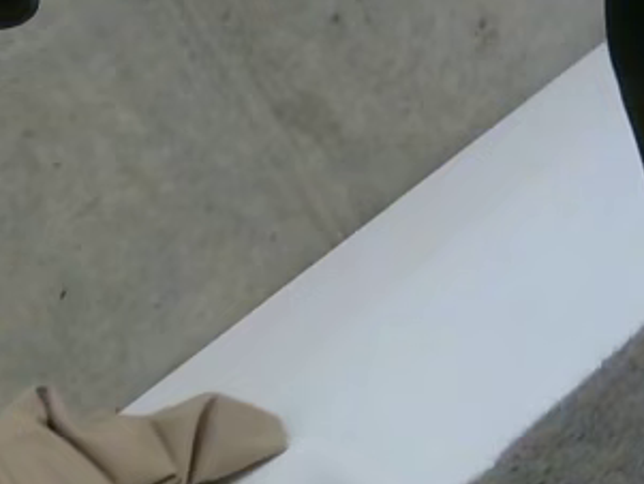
Which is further off, the point at (x=142, y=236) or the point at (x=157, y=467)?

the point at (x=142, y=236)

What's the as-the-crow-flies distance from the point at (x=157, y=467) to the point at (x=469, y=390)?

0.145 m

How long would a straight line from the point at (x=180, y=125) to the point at (x=632, y=262) be?

0.379 m

